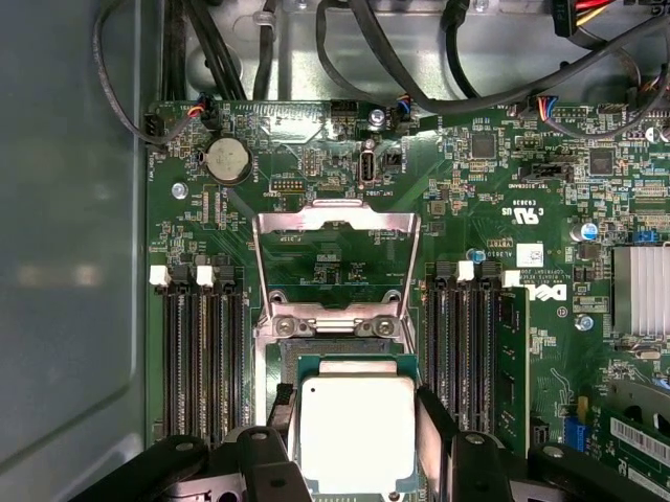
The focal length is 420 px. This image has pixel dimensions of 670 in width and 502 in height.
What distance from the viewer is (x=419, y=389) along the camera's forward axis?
0.147 meters

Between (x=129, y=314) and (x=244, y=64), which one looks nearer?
(x=129, y=314)

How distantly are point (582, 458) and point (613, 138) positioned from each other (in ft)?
0.555

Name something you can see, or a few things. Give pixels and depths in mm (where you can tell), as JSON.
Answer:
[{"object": "cpu", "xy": [357, 433], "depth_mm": 147}, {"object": "open socket", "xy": [335, 350]}]

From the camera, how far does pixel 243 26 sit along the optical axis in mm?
218

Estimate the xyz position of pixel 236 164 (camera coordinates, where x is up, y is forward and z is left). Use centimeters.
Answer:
(4.4, 19.5, 4.5)

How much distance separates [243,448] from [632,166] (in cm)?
21.9

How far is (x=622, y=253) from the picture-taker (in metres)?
0.195

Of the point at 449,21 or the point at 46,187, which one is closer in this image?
the point at 46,187

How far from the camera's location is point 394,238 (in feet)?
0.652

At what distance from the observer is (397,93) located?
216mm

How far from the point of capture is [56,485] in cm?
13.7

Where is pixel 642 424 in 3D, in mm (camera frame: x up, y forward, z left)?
(-65, 160, -121)

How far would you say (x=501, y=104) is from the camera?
202 mm

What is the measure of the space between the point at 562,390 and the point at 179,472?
0.184 meters

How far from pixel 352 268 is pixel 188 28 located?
0.152 metres

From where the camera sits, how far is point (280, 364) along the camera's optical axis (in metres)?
0.198

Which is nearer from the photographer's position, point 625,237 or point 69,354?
point 69,354
